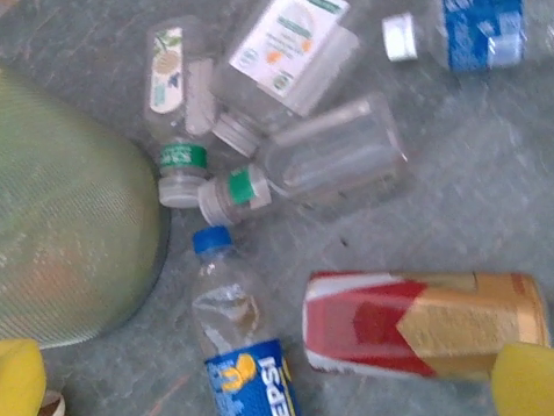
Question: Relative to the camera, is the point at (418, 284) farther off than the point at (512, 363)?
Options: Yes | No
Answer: Yes

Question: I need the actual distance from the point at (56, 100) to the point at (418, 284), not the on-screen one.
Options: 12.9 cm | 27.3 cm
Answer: 27.3 cm

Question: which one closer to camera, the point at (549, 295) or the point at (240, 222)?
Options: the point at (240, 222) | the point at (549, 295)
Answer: the point at (549, 295)

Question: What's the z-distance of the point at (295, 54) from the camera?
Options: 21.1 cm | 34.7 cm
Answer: 34.7 cm

